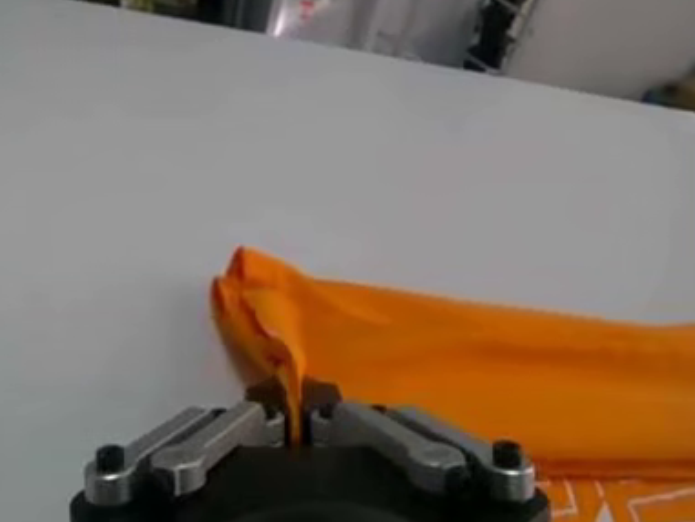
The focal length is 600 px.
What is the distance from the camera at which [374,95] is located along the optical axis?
516 millimetres

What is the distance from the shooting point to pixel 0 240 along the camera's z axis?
254 mm

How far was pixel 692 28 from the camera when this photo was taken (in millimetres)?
2278

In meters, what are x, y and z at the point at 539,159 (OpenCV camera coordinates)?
(0.151, -0.082, 0.506)

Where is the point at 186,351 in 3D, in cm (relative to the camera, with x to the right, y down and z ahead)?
(-6.6, 3.7, 24.0)

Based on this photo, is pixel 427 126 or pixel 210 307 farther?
pixel 427 126

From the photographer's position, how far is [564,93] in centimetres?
67.8

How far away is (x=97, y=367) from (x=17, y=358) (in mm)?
30

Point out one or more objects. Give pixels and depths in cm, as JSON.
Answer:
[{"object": "orange T-shirt", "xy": [548, 382], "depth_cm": 29.9}]

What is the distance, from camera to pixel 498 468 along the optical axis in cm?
16.5

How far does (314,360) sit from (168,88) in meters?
0.25

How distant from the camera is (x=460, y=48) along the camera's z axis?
2.04 metres

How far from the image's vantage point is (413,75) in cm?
58.5

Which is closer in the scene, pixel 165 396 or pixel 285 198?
pixel 165 396

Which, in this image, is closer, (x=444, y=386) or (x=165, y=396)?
(x=165, y=396)

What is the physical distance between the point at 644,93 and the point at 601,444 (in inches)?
95.29

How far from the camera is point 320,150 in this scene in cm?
41.2

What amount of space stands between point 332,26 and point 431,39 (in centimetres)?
55.4
